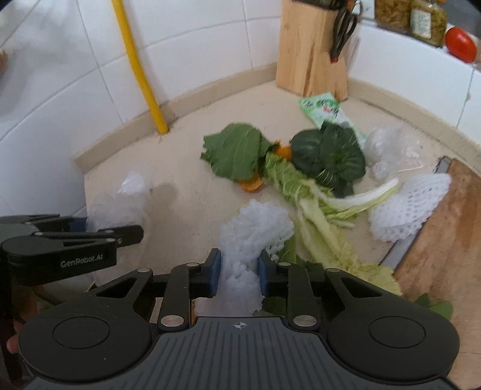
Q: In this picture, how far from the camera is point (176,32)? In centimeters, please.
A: 32.6 cm
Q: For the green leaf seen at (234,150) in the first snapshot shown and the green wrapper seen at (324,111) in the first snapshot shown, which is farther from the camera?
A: The green wrapper
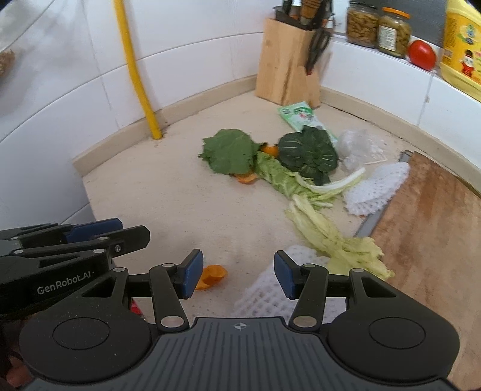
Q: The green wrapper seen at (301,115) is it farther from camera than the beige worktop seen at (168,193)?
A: Yes
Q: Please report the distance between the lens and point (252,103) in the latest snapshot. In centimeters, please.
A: 51.3 cm
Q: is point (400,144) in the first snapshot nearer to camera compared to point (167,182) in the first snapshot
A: Yes
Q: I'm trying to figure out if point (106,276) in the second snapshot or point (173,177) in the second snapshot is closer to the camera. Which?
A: Point (106,276) in the second snapshot
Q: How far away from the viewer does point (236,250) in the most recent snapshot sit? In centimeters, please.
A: 25.2 cm
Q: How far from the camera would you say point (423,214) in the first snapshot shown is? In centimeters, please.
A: 16.8 cm
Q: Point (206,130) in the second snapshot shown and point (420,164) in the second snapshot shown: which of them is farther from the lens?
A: Point (206,130) in the second snapshot shown
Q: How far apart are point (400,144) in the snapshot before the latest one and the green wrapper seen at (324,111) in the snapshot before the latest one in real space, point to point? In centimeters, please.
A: 17.7 cm
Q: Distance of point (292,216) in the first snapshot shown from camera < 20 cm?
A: No
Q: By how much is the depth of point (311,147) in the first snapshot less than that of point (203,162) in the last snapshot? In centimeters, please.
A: 13.3 cm
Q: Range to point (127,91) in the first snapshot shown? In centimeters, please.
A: 34.7 cm
